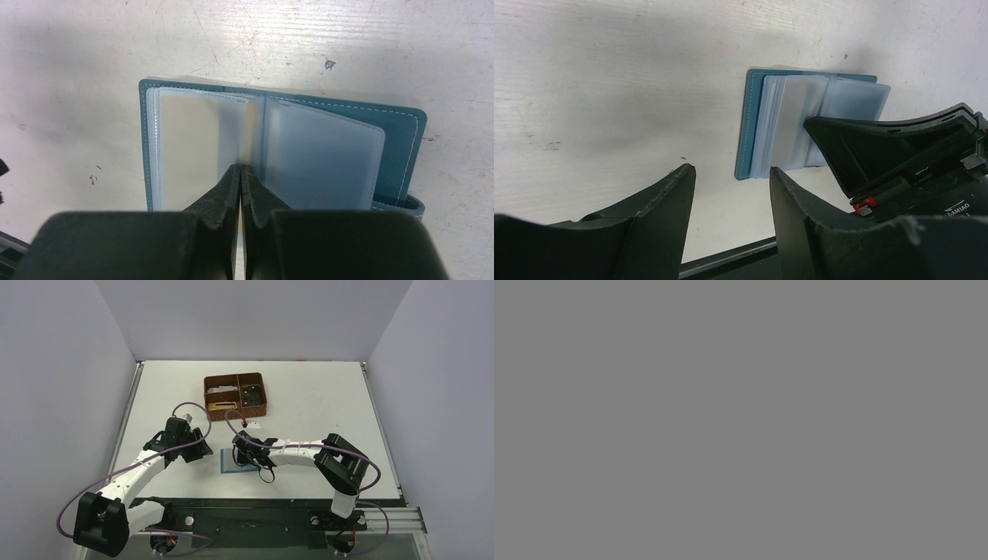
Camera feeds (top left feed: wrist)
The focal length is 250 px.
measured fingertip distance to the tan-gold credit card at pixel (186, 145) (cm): 4
